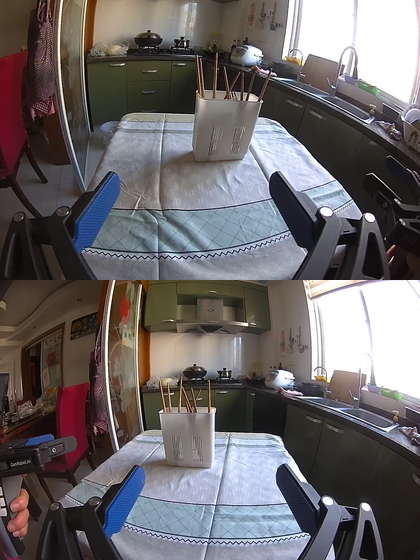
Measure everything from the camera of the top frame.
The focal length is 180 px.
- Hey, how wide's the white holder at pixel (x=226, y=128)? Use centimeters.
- approximately 14.0 centimeters
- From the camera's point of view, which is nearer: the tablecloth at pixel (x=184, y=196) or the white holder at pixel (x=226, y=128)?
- the tablecloth
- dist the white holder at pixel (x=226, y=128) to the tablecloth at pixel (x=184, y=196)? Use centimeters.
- approximately 16.9 centimeters
